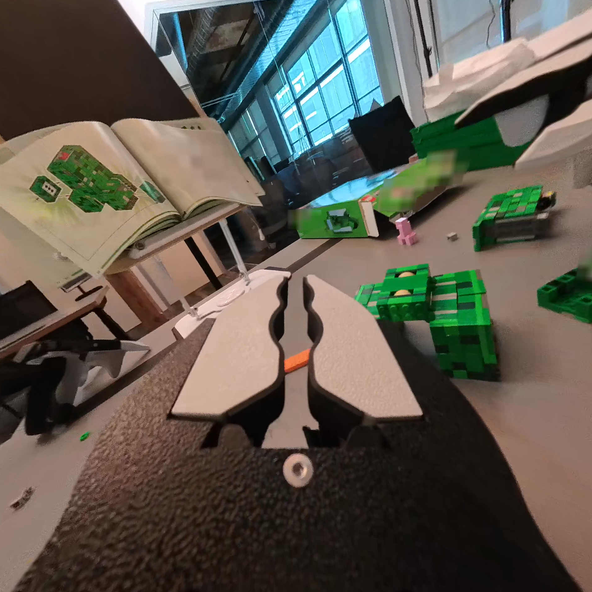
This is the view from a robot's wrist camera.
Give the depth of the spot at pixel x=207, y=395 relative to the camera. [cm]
Close to 6.8 cm.
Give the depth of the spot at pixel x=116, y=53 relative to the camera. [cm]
Close to 41.5 cm.
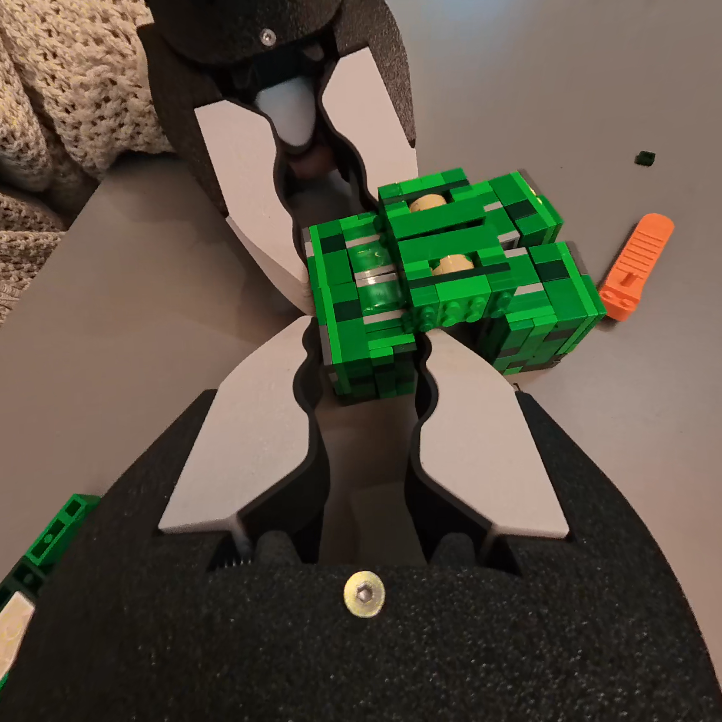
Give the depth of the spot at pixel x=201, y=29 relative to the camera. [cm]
Close to 12.6 cm.
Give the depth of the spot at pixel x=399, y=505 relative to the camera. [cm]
Close to 14.3 cm.
